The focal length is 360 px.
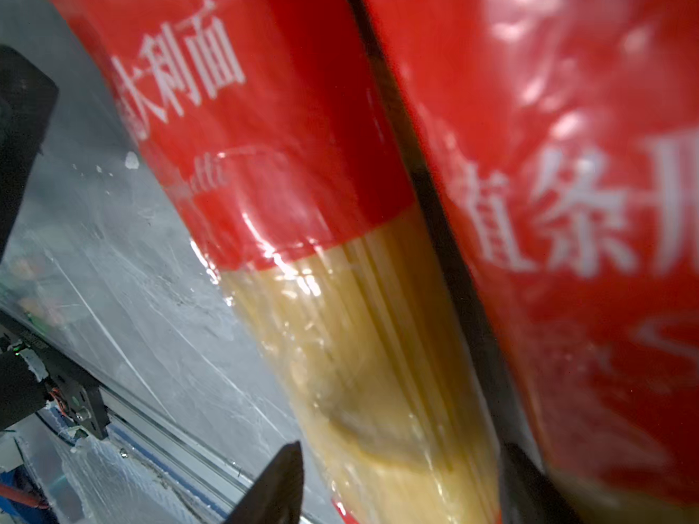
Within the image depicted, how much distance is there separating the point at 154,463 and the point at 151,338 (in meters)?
0.16

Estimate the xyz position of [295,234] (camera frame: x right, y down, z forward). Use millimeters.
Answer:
(-10, -5, 73)

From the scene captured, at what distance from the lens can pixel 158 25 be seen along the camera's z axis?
0.07m

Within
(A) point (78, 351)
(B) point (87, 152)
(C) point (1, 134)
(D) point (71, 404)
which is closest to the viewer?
(C) point (1, 134)

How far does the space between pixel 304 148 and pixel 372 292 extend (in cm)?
3.0

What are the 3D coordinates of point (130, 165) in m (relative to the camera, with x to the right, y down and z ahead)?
(-0.110, -0.047, 0.199)

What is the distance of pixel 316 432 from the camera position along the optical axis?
0.312 feet

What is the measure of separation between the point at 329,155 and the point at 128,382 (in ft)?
1.06

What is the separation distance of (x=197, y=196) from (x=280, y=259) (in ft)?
0.07

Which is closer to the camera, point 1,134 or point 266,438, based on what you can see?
point 1,134

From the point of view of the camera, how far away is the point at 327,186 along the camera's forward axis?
70 millimetres

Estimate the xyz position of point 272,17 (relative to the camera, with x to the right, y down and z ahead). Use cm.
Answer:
(-1.3, -3.9, 6.3)

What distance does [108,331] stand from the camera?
0.989 feet

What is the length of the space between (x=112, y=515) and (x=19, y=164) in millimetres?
554

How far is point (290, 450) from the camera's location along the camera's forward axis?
0.294 feet

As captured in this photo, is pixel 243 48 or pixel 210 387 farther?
pixel 210 387

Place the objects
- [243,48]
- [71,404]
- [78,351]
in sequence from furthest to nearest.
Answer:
[71,404]
[78,351]
[243,48]

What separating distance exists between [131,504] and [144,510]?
0.105 ft

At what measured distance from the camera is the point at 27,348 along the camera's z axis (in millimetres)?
394

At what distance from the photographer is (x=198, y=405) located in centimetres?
25.9

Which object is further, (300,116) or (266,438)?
(266,438)

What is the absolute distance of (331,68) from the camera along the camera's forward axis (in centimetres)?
6.7

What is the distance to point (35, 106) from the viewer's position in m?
0.12
